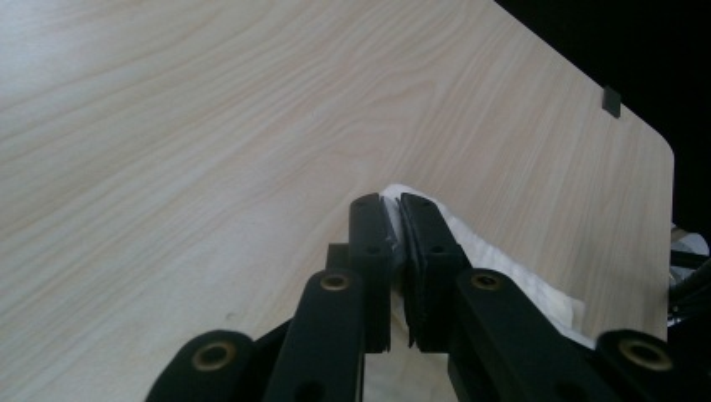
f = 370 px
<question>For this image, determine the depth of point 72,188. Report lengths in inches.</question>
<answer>Close to 6.3 inches.</answer>
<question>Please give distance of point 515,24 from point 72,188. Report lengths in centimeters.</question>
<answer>About 41.9 centimeters, straight-line.</answer>
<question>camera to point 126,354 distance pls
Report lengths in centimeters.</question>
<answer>Maybe 14.0 centimeters.</answer>
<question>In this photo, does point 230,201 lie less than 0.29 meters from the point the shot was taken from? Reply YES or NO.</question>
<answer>YES</answer>
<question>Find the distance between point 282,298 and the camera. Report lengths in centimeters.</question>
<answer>Point 282,298 sits about 17.0 centimeters away.</answer>
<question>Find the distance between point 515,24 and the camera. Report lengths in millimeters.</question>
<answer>Approximately 389 millimeters.</answer>
